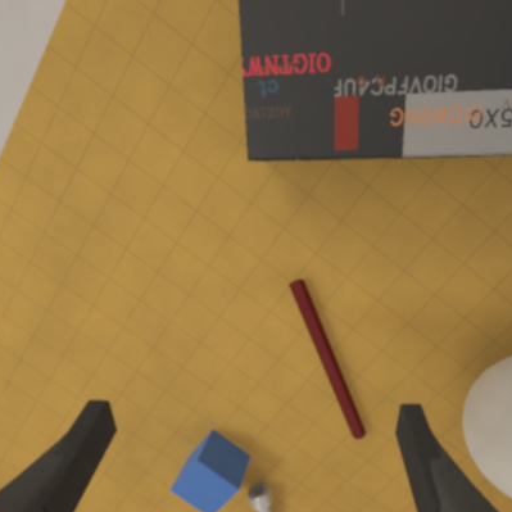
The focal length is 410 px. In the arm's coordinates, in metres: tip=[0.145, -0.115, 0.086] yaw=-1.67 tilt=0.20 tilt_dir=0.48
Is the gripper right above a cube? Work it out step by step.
Cube: at (212, 474)
Going straight down, the gripper lands at: (292, 315)
Gap right in the picture ≈ -0.033 m
Gap up in the picture ≈ -0.071 m
Picture right, in the arm's axes = (cos(yaw), sin(yaw)) = (cos(-1.67), sin(-1.67)) = (-0.099, -0.995)
Picture up, in the arm's axes = (-sin(yaw), cos(yaw)) = (0.995, -0.099)
Move = gap right × picture right + gap up × picture up = -0.033 × (-0.099, -0.995) + (-0.071) × (0.995, -0.099) = (-0.067, 0.040) m
Goal = tip + move = (0.145, -0.115) + (-0.067, 0.040) = (0.078, -0.075) m
Length of the move = √((-0.067)² + 0.040²) = 0.078 m
Lined up (within 0.02 m)? 0.078 ≥ 0.02, so no
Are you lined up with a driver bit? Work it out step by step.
Driver bit: at (327, 357)
Going straight down, the gripper lands at: (292, 315)
Gap right in the picture ≈ 0.017 m
Gap up in the picture ≈ -0.016 m
Picture right, in the arm's axes = (cos(yaw), sin(yaw)) = (cos(-1.67), sin(-1.67)) = (-0.099, -0.995)
Picture up, in the arm's axes = (-sin(yaw), cos(yaw)) = (0.995, -0.099)
Move = gap right × picture right + gap up × picture up = 0.017 × (-0.099, -0.995) + (-0.016) × (0.995, -0.099) = (-0.018, -0.015) m
Goal = tip + move = (0.145, -0.115) + (-0.018, -0.015) = (0.127, -0.130) m
Length of the move = √((-0.018)² + (-0.015)²) = 0.023 m
Lined up (within 0.02 m)? 0.023 ≥ 0.02, so no
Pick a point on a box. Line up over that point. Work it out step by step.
Box: at (434, 77)
Going straight down, the gripper lands at: (292, 315)
Gap right in the picture ≈ 0.046 m
Gap up in the picture ≈ 0.088 m
Picture right, in the arm's axes = (cos(yaw), sin(yaw)) = (cos(-1.67), sin(-1.67)) = (-0.099, -0.995)
Picture up, in the arm's axes = (-sin(yaw), cos(yaw)) = (0.995, -0.099)
Move = gap right × picture right + gap up × picture up = 0.046 × (-0.099, -0.995) + 0.088 × (0.995, -0.099) = (0.083, -0.054) m
Goal = tip + move = (0.145, -0.115) + (0.083, -0.054) = (0.228, -0.169) m
Length of the move = √(0.083² + (-0.054)²) = 0.099 m
Already lined up (within 0.02 m)? 0.099 ≥ 0.02, so no
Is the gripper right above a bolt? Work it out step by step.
Bolt: at (262, 504)
Going straight down, the gripper lands at: (292, 315)
Gap right in the picture ≈ -0.012 m
Gap up in the picture ≈ -0.098 m
Picture right, in the arm's axes = (cos(yaw), sin(yaw)) = (cos(-1.67), sin(-1.67)) = (-0.099, -0.995)
Picture up, in the arm's axes = (-sin(yaw), cos(yaw)) = (0.995, -0.099)
Move = gap right × picture right + gap up × picture up = -0.012 × (-0.099, -0.995) + (-0.098) × (0.995, -0.099) = (-0.096, 0.022) m
Goal = tip + move = (0.145, -0.115) + (-0.096, 0.022) = (0.049, -0.093) m
Length of the move = √((-0.096)² + 0.022²) = 0.098 m
Lined up (within 0.02 m)? 0.098 ≥ 0.02, so no
